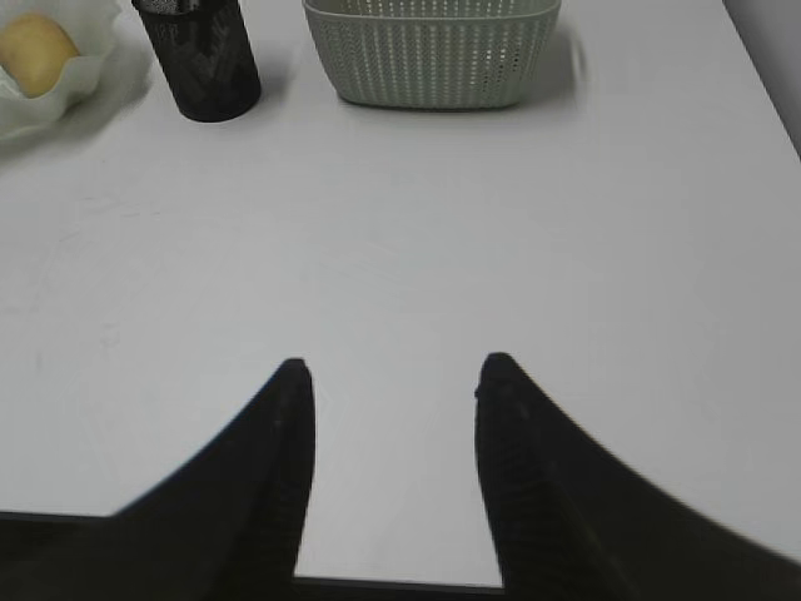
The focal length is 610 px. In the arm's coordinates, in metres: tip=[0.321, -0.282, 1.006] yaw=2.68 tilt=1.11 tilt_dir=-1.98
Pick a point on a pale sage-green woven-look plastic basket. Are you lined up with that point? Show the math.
Pale sage-green woven-look plastic basket: at (432, 56)
Spot straight below the gripper: below the picture
Error right in the picture ~ 0.019 m
Error up in the picture ~ 0.353 m
Picture right, in the arm's axes = (cos(yaw), sin(yaw)) = (cos(2.68), sin(2.68)) = (-0.895, 0.445)
Picture up, in the arm's axes = (-sin(yaw), cos(yaw)) = (-0.445, -0.895)
Move = error right * picture right + error up * picture up = 0.019 * (-0.895, 0.445) + 0.353 * (-0.445, -0.895) = (-0.174, -0.307) m
Goal = tip + move = (0.321, -0.282) + (-0.174, -0.307) = (0.147, -0.589) m
Distance to move = sqrt((-0.174)**2 + (-0.307)**2) = 0.353 m
Lined up (within 0.02 m)? 0.353 >= 0.02, so no
